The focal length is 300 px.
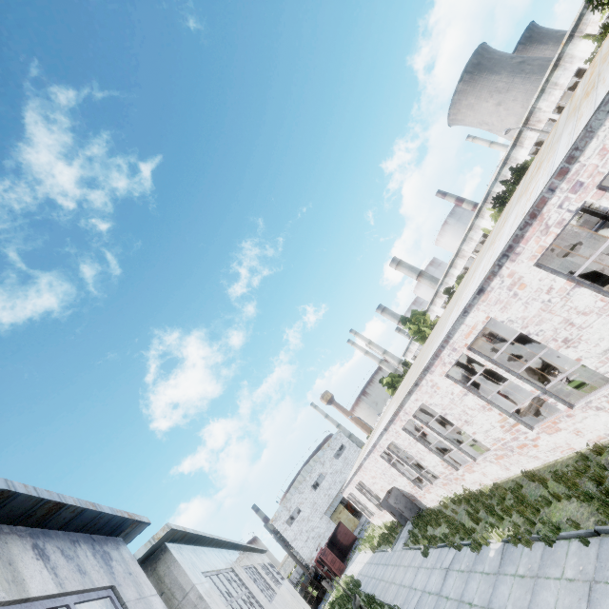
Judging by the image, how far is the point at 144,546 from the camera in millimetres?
7652

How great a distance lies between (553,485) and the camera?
9.67 meters

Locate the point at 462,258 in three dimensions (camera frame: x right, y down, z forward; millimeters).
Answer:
(23447, -6830, 45062)

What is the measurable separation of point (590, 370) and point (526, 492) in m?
5.10

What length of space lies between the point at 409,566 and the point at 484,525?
8841 millimetres

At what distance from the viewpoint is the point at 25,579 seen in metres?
3.34

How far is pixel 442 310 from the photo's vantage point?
53.4 m

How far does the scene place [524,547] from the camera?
9141 millimetres

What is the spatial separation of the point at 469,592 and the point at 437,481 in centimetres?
755

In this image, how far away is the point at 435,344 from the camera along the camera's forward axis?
11938 mm

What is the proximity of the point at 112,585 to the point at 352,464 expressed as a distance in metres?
56.7

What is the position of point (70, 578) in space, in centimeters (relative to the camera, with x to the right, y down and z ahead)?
(-306, 358, 398)

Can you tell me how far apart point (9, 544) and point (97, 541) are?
2.16 m

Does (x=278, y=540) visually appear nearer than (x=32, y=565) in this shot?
No

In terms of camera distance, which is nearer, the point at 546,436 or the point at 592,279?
the point at 546,436

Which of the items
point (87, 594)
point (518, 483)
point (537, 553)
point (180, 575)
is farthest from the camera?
point (518, 483)

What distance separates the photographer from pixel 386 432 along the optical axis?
17875 mm

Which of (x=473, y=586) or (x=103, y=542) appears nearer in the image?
(x=103, y=542)

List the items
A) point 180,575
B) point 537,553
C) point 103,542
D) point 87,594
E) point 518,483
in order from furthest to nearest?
1. point 518,483
2. point 537,553
3. point 180,575
4. point 103,542
5. point 87,594

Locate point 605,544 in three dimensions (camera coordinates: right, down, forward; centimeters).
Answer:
(665, 531, 673)

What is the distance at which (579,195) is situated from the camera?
5941 millimetres

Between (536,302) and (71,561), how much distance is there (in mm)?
10406

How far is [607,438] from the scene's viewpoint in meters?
8.65
